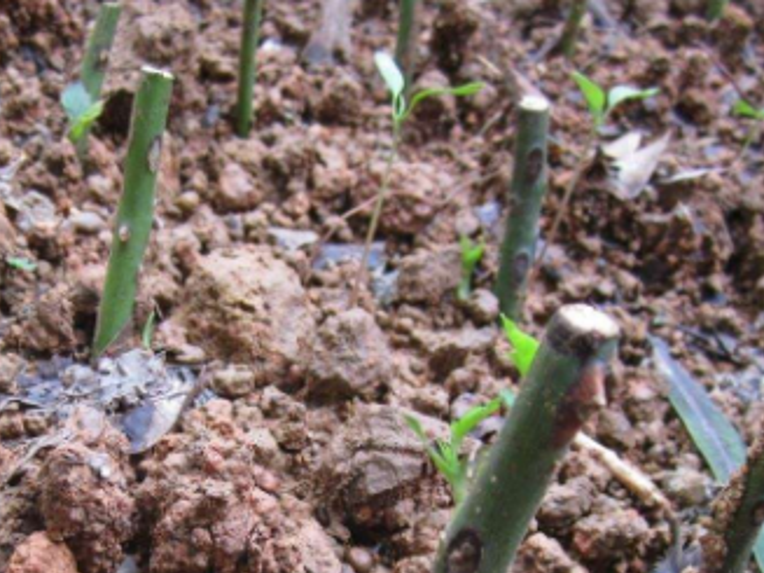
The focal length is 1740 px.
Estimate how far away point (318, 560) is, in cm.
41.1
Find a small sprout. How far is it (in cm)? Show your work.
Position in the image: (398, 125)
Edges: (363, 263), (403, 73)
Apparent size = sqrt((403 - 363)**2 + (263 - 73)**2) = 194 px
True size ~ 5.1 cm
Depth = focal length * true size / apparent size = 1740 * 5.1 / 194 = 45.7 cm
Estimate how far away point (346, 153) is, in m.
0.547
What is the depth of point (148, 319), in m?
0.458
